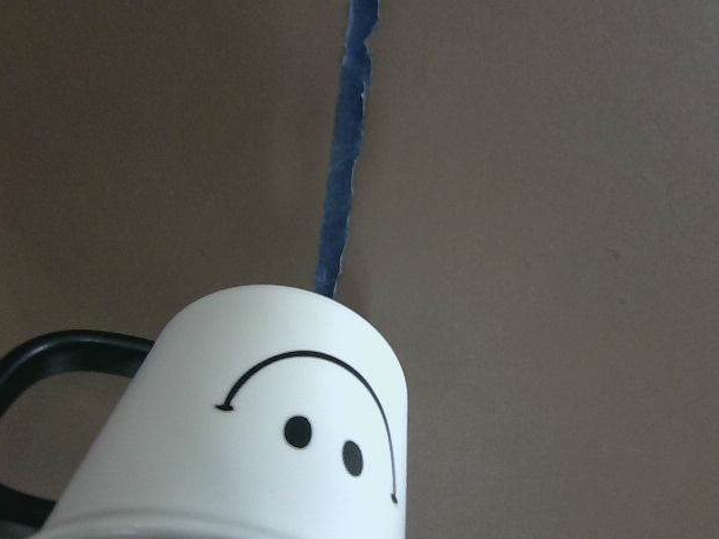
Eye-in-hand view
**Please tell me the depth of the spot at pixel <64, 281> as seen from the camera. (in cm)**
about 19.3cm

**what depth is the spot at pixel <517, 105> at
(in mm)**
about 182mm

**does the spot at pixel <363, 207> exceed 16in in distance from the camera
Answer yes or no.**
no

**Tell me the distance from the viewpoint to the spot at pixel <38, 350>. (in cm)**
about 14.2cm

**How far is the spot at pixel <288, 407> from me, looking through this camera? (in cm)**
about 10.1cm

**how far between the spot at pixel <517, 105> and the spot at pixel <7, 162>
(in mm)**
about 167mm

